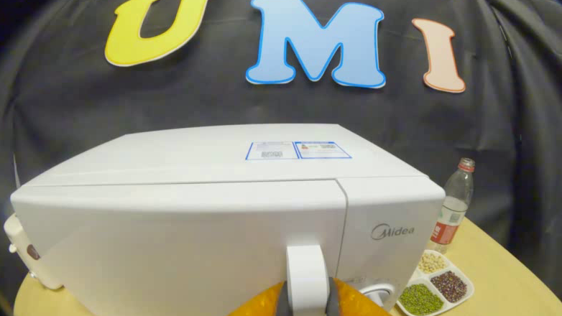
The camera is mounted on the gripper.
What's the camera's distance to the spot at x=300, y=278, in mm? 110 millimetres or so.
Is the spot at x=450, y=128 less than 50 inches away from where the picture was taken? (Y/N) Y.
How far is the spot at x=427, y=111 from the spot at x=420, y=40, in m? 0.270 metres
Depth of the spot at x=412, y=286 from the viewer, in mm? The depth is 296 millimetres.
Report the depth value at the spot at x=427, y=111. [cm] Depth: 57.0 centimetres.
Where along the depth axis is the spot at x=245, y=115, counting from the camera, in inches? 22.0 inches, roughly.
